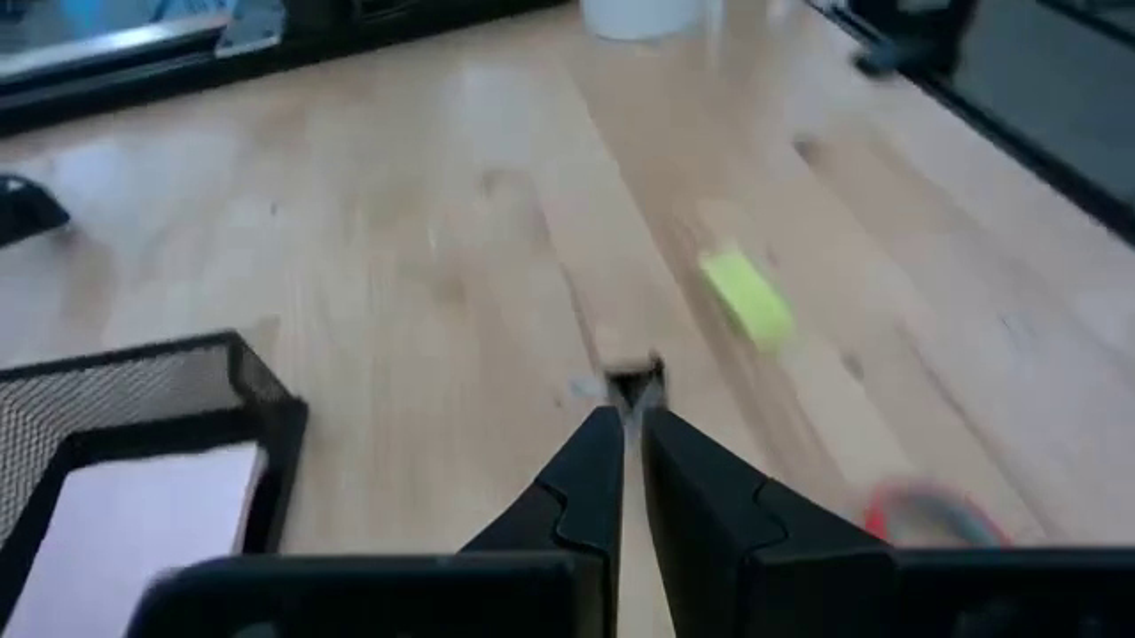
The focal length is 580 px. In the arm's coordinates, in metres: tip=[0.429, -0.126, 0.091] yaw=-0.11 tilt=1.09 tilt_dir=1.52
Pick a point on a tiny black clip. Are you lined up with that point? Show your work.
Tiny black clip: pixel (634, 376)
Going straight down, the gripper lands at: (637, 588)
Gap right in the picture ≈ 0.004 m
Gap up in the picture ≈ 0.059 m
Picture right, in the arm's axes = (cos(yaw), sin(yaw)) = (cos(-0.11), sin(-0.11)) = (0.994, -0.110)
Picture up, in the arm's axes = (-sin(yaw), cos(yaw)) = (0.110, 0.994)
Move = gap right × picture right + gap up × picture up = 0.004 × (0.994, -0.110) + 0.059 × (0.110, 0.994) = (0.010, 0.058) m
Goal = tip + move = (0.429, -0.126) + (0.010, 0.058) = (0.439, -0.068) m
Length of the move = √(0.010² + 0.058²) = 0.059 m
Lined up (within 0.02 m)? 0.059 ≥ 0.02, so no
